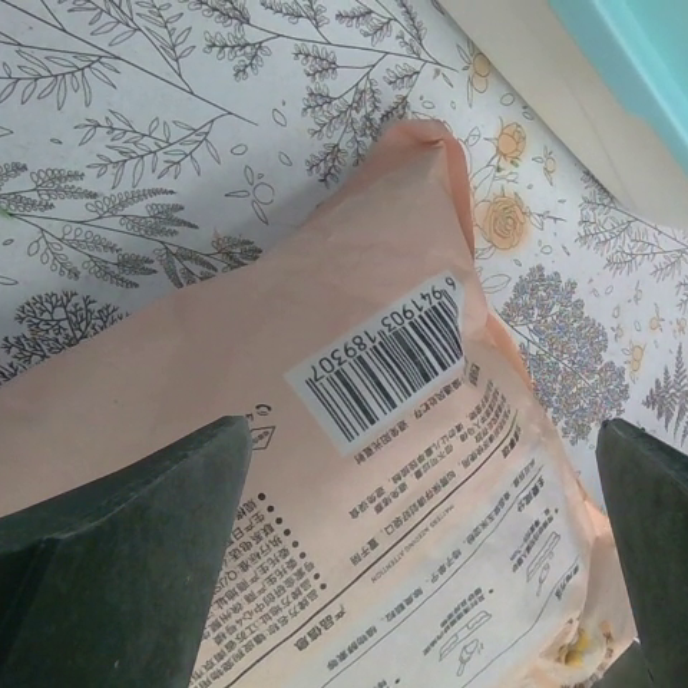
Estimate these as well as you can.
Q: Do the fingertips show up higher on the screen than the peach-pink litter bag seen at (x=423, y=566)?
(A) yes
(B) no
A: (A)
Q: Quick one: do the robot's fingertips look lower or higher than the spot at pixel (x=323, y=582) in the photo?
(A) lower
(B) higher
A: (B)
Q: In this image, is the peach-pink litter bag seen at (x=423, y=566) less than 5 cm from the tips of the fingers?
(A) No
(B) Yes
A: (A)
